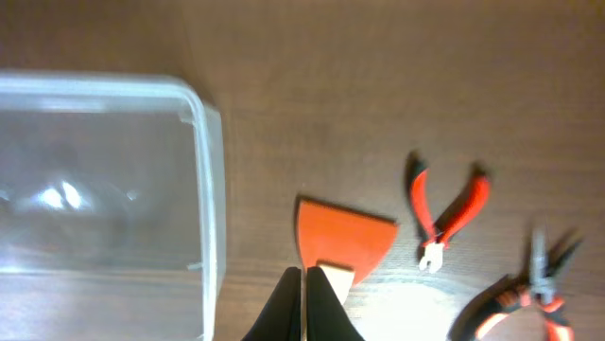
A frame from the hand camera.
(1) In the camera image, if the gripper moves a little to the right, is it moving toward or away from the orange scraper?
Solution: toward
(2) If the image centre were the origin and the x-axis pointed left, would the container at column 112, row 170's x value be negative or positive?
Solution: positive
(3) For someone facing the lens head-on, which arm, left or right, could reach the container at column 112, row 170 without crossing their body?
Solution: right
